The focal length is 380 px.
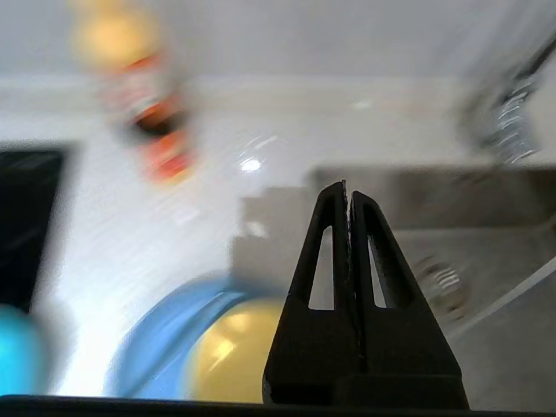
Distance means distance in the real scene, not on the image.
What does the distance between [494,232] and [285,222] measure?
0.453m

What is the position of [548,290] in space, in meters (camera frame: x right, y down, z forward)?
(0.499, 0.151, 0.647)

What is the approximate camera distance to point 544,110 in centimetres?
55.9

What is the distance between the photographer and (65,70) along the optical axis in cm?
50.0

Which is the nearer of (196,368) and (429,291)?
(196,368)

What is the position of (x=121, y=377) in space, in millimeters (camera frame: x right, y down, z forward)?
(-140, 152, 345)

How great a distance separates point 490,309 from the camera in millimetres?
627

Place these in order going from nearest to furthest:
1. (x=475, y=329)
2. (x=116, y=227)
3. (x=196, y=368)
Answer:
(x=196, y=368) → (x=116, y=227) → (x=475, y=329)

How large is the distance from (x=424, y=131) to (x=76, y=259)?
0.482 metres

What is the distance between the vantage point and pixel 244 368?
1.208 feet

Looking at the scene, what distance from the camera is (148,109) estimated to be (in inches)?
13.76

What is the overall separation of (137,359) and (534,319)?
2.115ft

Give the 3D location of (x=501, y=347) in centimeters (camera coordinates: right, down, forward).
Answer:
(37.9, 23.6, 60.1)

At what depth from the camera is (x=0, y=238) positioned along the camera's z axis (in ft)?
1.399

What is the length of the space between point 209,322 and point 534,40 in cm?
53.0

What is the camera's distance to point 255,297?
1.256ft

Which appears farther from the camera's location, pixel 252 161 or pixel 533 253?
pixel 533 253

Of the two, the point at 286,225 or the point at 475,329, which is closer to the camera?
the point at 286,225

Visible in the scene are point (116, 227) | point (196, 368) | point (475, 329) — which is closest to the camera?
point (196, 368)

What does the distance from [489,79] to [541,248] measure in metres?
0.374

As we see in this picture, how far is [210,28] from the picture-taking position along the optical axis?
453 mm

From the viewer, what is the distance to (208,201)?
0.468 metres

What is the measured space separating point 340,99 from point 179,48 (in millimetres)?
224
